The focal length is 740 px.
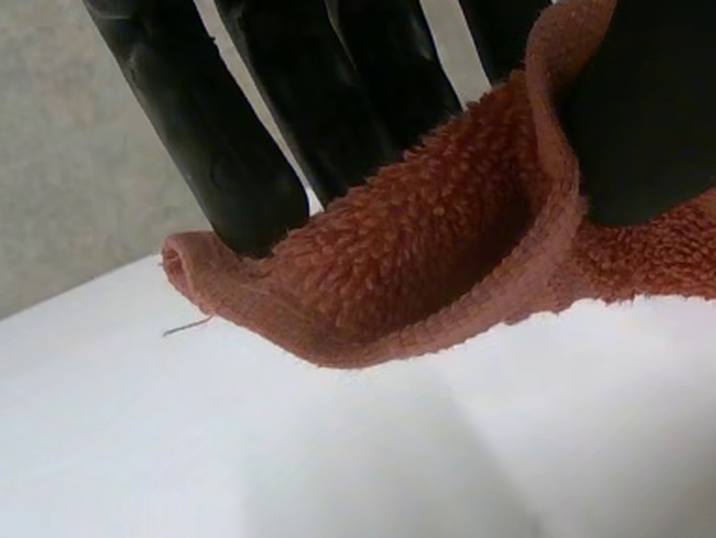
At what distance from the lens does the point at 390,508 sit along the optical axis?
0.274 meters

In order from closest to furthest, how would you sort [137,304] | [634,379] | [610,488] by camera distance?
[610,488]
[634,379]
[137,304]

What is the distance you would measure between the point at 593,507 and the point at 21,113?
0.588 metres

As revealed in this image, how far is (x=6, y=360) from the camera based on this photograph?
599 millimetres

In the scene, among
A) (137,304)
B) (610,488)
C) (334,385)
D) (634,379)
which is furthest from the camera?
(137,304)

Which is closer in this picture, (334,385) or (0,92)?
(334,385)

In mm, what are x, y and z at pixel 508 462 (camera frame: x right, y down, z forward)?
(56, 71, 269)

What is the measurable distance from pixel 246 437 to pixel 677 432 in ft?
0.653

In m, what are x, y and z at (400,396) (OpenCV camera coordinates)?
(0.020, 0.057, 0.335)

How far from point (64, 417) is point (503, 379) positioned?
0.281 metres

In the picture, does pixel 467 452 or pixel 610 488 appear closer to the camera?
pixel 610 488

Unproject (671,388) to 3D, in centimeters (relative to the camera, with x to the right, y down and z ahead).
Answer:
(11.8, 4.6, 26.7)

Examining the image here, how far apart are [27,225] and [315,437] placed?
0.455 meters

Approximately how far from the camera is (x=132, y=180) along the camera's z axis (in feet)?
2.260

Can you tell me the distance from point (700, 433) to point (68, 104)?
586 millimetres

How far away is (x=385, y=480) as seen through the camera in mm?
289

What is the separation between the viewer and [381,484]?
0.945 ft

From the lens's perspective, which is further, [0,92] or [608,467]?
[0,92]

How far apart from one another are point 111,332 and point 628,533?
434 mm

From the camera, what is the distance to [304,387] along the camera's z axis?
0.379 meters

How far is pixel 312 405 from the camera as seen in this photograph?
1.182ft

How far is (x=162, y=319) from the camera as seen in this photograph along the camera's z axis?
0.546 meters

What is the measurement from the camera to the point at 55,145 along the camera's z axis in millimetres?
666
